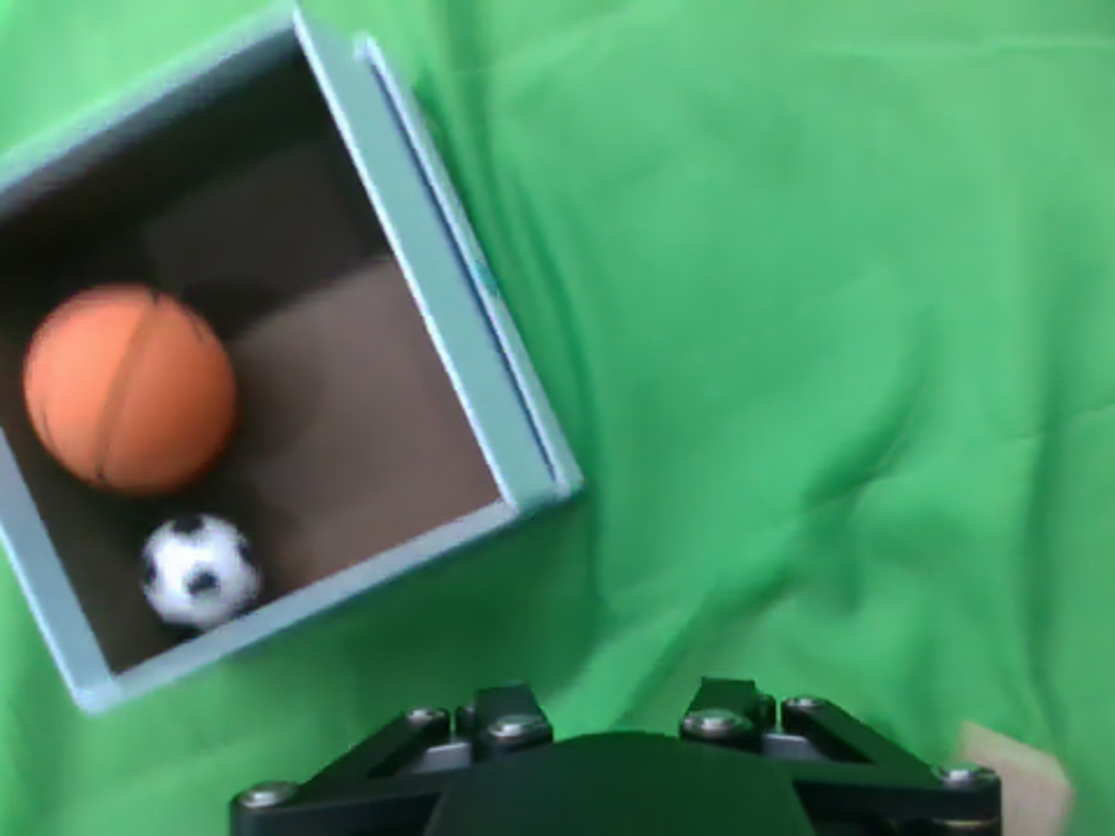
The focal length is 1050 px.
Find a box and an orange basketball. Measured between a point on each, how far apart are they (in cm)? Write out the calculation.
Box: at (242, 189), depth ~ 36.6 cm
Orange basketball: at (128, 375), depth ~ 31.4 cm
Gap in the image plane ~ 6.8 cm
Depth gap = 36.6 - 31.4 = 5.2 cm
Total distance = sqrt(gap in the image plane**2 + depth gap**2) = sqrt(6.8**2 + 5.2**2) = 8.6 cm
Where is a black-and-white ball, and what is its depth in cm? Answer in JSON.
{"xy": [200, 577], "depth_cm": 33.6}
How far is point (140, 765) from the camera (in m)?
0.377
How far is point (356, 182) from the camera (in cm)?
36.1
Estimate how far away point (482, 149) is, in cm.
35.8
